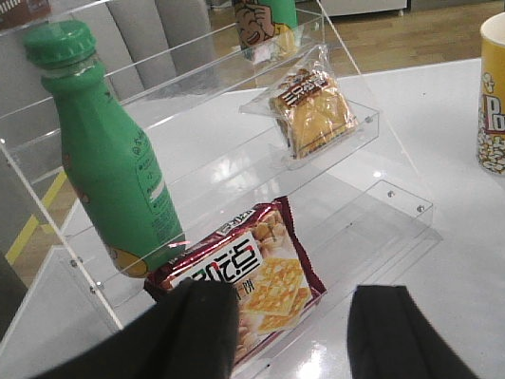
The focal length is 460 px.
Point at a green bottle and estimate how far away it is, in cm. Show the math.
Location: (109, 161)
Opposite edges: (42, 26), (161, 264)
Size in pixels = sqrt((161 - 42)**2 + (264 - 26)**2) = 266 px
Physical size ~ 19.7 cm
Depth = focal length * physical size / size in pixels = 460 * 19.7 / 266 = 34.1 cm
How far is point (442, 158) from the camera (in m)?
0.659
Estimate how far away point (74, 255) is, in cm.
37.4
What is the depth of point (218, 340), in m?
0.089
